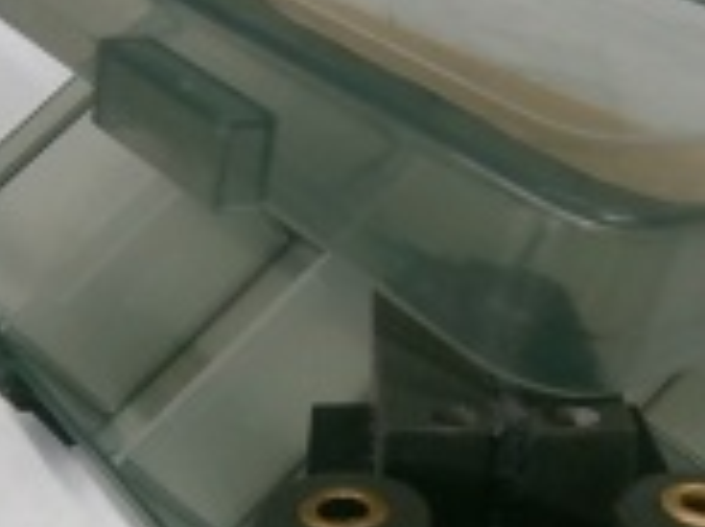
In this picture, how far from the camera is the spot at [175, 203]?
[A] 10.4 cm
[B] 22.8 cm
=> B
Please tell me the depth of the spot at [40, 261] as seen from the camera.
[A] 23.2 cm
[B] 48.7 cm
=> A
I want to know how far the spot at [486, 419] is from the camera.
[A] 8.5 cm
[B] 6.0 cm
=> A
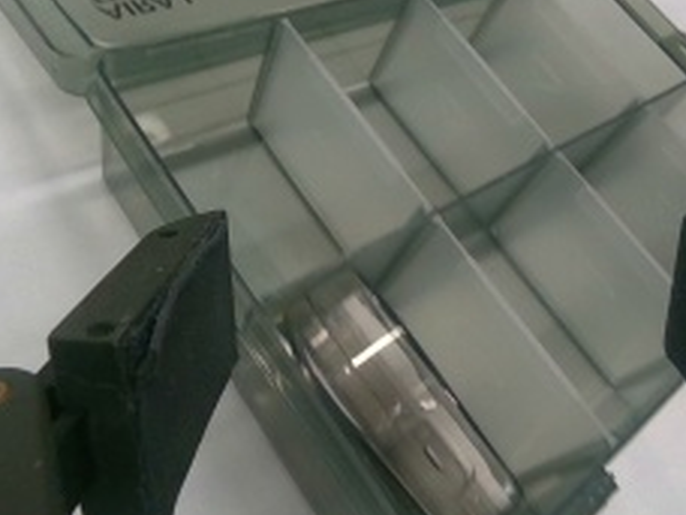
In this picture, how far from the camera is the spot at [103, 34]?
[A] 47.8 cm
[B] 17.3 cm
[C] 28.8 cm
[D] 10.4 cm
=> B
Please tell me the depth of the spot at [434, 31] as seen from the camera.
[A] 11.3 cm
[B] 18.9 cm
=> B
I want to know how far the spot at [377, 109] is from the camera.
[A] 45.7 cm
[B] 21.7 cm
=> B
